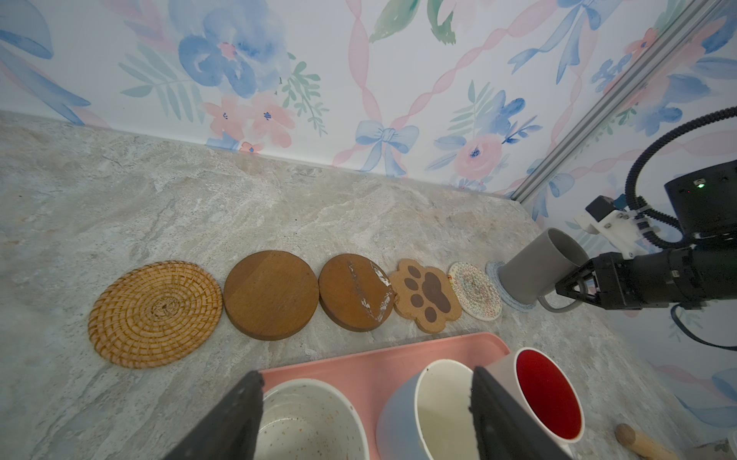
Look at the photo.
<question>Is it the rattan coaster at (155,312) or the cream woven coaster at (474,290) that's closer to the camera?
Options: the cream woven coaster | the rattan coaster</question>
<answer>the rattan coaster</answer>
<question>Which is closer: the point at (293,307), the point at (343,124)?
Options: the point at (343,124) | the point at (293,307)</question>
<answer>the point at (293,307)</answer>
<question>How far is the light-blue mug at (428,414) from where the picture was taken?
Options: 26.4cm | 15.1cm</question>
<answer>26.4cm</answer>
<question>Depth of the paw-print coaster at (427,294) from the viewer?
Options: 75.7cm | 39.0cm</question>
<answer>39.0cm</answer>
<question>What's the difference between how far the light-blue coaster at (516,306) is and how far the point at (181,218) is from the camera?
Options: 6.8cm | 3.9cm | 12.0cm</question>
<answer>12.0cm</answer>
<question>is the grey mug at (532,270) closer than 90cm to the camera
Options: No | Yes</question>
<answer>Yes</answer>
